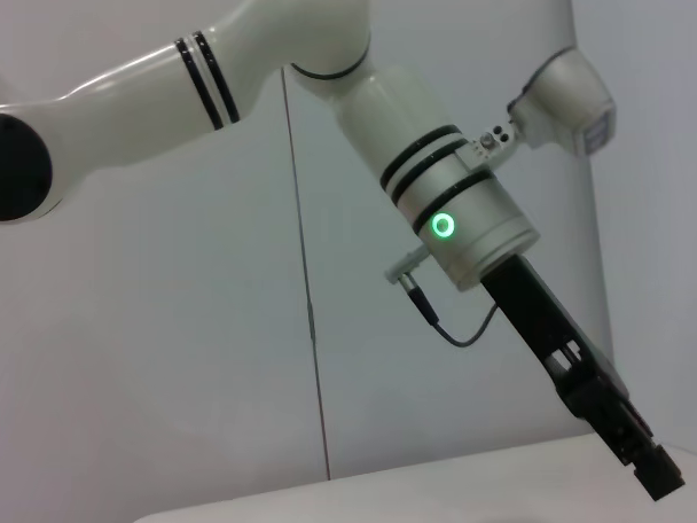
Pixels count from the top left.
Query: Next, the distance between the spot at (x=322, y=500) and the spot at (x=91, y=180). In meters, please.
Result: 0.434 meters
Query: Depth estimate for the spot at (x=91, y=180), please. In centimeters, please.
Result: 77.3 centimeters
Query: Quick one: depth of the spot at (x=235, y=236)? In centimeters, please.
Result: 80.2 centimeters
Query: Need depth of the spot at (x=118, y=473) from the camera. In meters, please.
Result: 0.791 meters
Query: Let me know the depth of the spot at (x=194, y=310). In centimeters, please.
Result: 79.9 centimeters
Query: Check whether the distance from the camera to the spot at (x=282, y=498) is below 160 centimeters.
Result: yes
